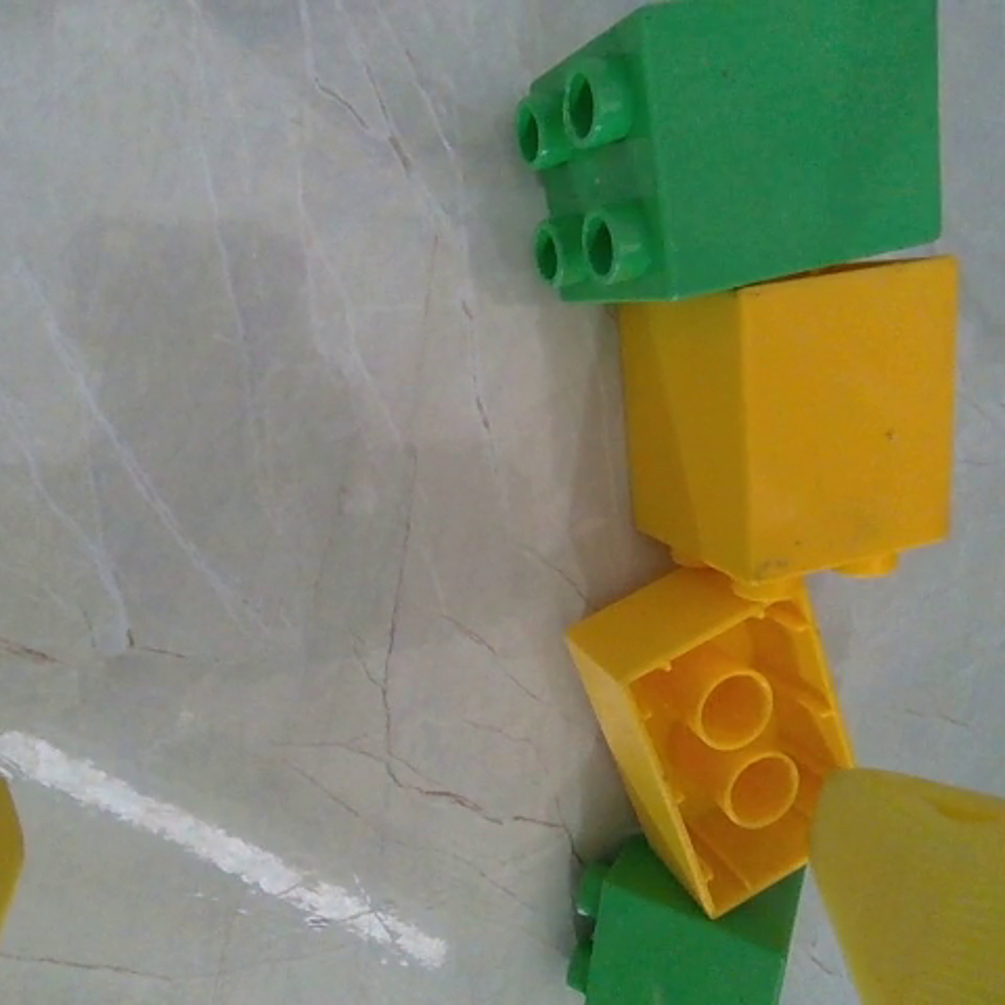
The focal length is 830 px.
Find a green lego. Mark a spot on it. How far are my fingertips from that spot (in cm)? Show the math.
Where the fingertips would meet: pixel (413, 816), depth ≈ 9.3 cm
Green lego: pixel (723, 145), depth ≈ 9.2 cm
Ahead = object depth - fingertip depth = 9.2 - 9.3 = -0.1 cm
Right of the fingertips ≈ 3.5 cm
Down from the fingertips ≈ -7.6 cm
Straight-line distance = √(ahead² + right² + down²) = √((-0.1)² + 3.5² + (-7.6)²) = 8.4 cm
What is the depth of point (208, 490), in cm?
11.8
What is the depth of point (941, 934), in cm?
7.2
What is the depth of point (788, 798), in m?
0.128
